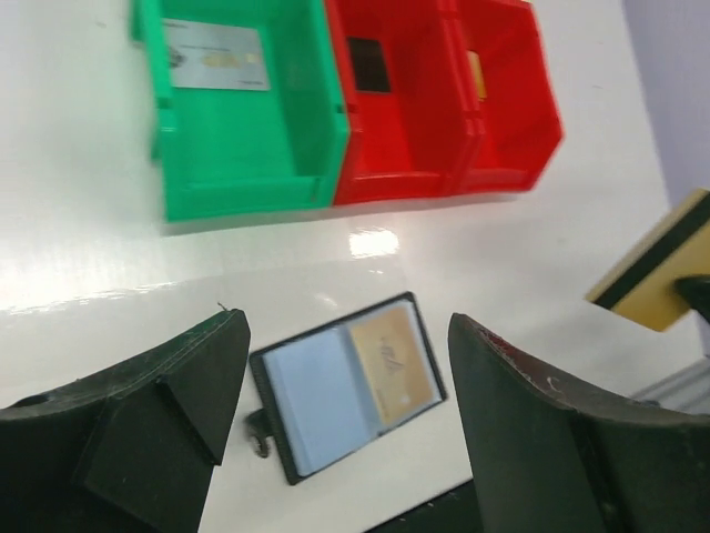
Depth reading at point (323, 126)? (Unit: metres) Reply in plain English. -> 0.307 m, roughly.
What's the distance from my viewpoint to point (178, 28)? (Unit: metres) Reply in plain English. -> Point (178, 28) sits about 0.324 m away.
Estimate, in the real 3D scene, the distance from point (373, 242) to point (178, 28). (Unit: metres) Reply in plain English. -> Approximately 0.225 m.
